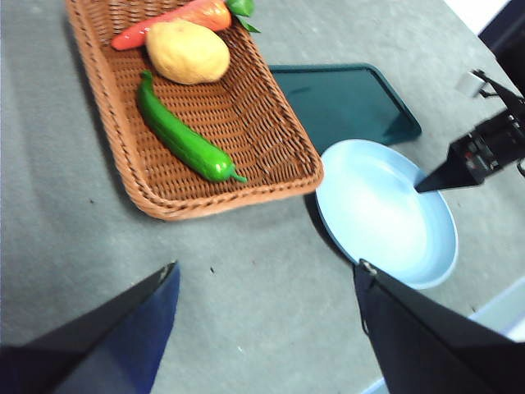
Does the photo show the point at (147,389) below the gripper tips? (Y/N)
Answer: Y
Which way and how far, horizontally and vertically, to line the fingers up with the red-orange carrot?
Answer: Left 7.4 cm, up 11.8 cm
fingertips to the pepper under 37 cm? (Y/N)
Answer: Y
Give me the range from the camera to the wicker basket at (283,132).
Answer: Around 41.3 cm
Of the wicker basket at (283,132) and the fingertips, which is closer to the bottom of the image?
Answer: The fingertips
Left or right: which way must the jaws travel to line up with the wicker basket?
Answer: Right
